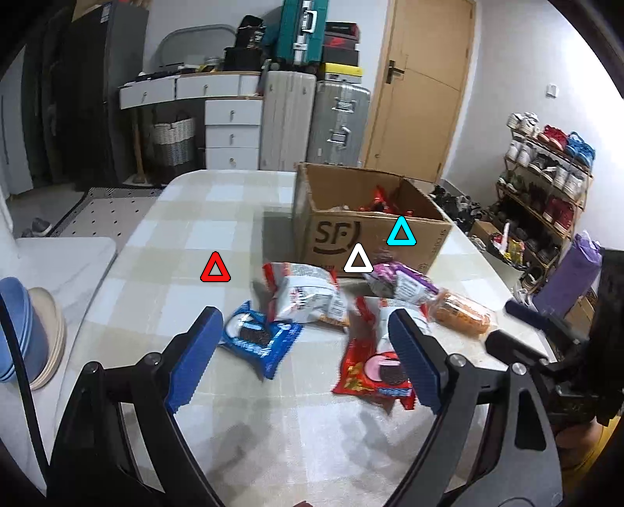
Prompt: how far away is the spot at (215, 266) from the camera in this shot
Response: Approximately 14.3 inches

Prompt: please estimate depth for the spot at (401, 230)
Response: Approximately 12.8 inches

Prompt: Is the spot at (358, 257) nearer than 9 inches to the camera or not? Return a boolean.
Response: False

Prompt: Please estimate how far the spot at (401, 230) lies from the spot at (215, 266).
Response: Approximately 11.3 inches

